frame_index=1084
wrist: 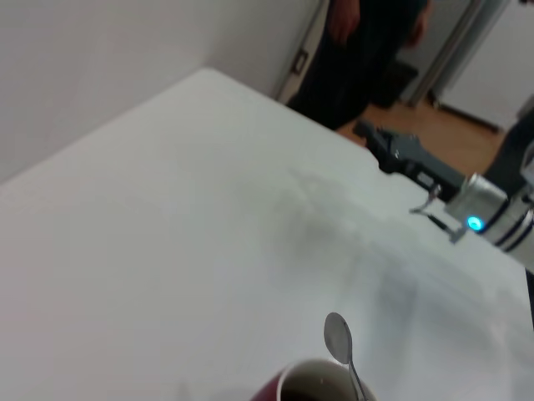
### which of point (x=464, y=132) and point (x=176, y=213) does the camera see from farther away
Point (x=464, y=132)

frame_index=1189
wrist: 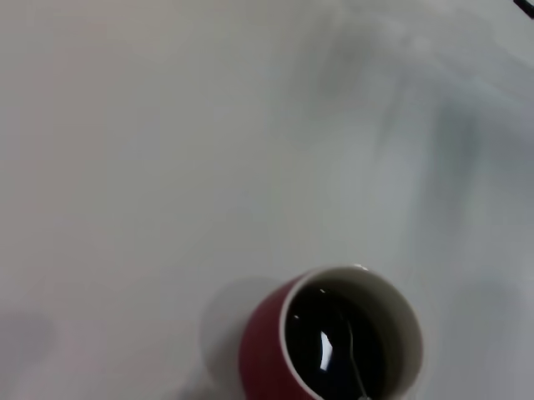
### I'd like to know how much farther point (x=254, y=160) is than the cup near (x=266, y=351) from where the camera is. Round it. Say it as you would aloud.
Thirteen centimetres

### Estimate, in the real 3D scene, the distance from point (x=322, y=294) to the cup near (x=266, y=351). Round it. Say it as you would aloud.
Seven centimetres

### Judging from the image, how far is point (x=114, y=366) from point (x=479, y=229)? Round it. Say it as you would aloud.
Thirty centimetres

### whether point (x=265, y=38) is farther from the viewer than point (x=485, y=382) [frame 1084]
Yes

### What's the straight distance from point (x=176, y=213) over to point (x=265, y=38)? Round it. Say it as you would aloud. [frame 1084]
Sixty-eight centimetres

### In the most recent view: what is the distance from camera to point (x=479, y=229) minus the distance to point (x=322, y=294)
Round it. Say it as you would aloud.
Ten centimetres

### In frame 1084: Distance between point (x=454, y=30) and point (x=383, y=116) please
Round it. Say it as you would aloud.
Sixty-three centimetres

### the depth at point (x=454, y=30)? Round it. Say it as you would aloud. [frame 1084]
Three hundred three centimetres

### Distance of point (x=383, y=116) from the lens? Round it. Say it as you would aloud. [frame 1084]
Three hundred eighteen centimetres

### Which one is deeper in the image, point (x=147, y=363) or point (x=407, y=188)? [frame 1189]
Point (x=407, y=188)

